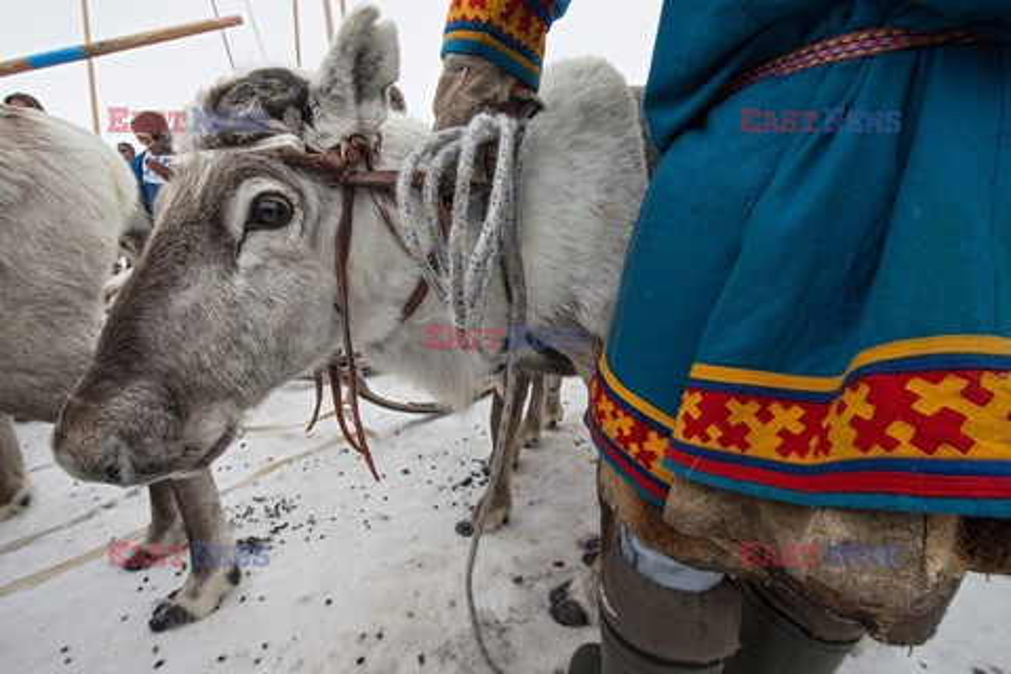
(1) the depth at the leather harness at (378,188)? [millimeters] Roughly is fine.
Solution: 666 mm
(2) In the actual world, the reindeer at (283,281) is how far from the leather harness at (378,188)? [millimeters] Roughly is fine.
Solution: 166 mm
